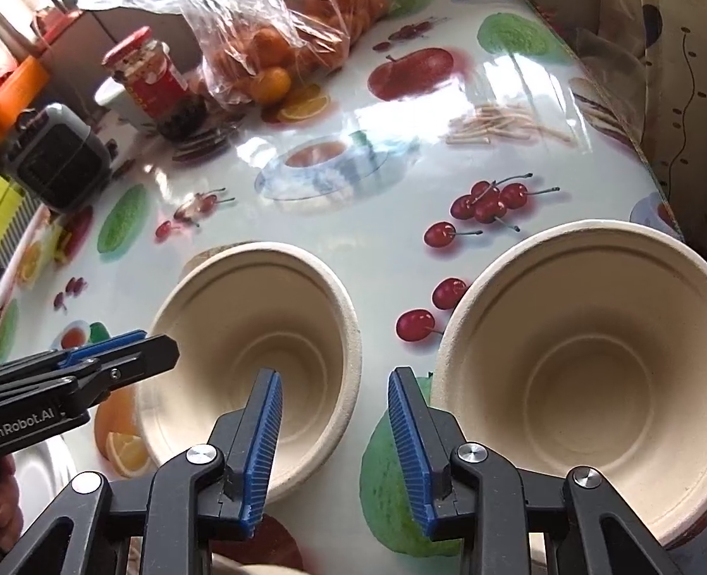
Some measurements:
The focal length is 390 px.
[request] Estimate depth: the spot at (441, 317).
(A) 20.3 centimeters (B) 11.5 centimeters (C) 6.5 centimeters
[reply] (A)
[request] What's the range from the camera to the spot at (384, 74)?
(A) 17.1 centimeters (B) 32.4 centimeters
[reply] (B)
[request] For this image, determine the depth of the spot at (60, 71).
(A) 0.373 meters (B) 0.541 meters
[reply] (B)
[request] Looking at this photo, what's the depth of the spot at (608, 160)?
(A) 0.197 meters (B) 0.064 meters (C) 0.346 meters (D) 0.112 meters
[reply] (A)
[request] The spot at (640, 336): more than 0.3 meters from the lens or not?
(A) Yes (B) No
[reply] (B)
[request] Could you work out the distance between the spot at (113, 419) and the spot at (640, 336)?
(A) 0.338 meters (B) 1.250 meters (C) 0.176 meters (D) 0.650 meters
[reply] (A)
